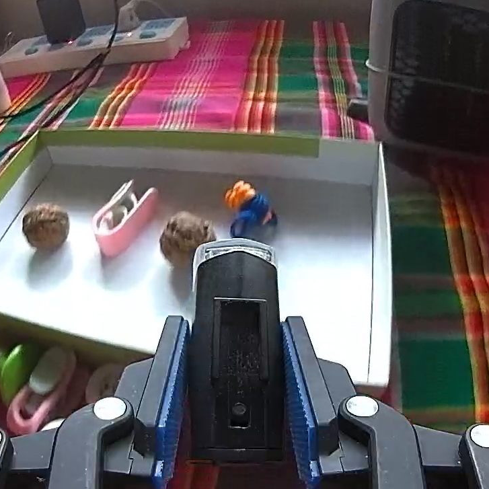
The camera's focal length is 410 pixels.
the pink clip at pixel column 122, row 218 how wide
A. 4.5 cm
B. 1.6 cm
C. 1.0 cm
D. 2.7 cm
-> D
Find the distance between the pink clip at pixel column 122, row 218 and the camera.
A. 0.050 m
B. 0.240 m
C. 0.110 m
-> B
